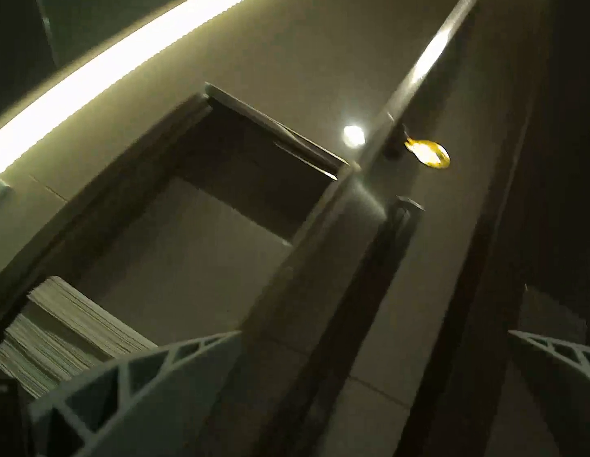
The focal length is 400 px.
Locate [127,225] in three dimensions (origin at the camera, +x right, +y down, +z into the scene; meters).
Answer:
(-0.224, -0.004, 0.554)

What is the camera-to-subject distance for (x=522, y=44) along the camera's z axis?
1.00 meters

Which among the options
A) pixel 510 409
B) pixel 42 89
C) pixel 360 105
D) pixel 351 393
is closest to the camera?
pixel 510 409

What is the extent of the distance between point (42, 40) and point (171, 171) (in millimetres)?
352

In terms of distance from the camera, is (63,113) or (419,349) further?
(63,113)

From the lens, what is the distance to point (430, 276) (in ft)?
1.93

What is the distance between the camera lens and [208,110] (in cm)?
67.5

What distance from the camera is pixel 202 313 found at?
0.51 m

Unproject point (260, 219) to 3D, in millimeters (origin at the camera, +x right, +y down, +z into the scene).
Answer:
(-53, -13, 587)

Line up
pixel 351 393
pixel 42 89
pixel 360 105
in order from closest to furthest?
pixel 351 393 → pixel 42 89 → pixel 360 105

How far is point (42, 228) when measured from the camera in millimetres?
534

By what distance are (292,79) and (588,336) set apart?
65.3cm

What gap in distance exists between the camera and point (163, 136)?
634 mm

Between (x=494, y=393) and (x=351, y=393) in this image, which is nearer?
(x=494, y=393)

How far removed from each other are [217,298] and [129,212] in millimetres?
171

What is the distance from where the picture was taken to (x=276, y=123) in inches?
26.76

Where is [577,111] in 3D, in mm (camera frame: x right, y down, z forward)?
(396, -171, 483)

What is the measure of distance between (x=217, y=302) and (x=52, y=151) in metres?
0.34

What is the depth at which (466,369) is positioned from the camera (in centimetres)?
28.0

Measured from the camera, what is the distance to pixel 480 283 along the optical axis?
12.58 inches

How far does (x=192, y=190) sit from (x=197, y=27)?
1.299 ft

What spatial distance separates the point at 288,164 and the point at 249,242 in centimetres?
15.2
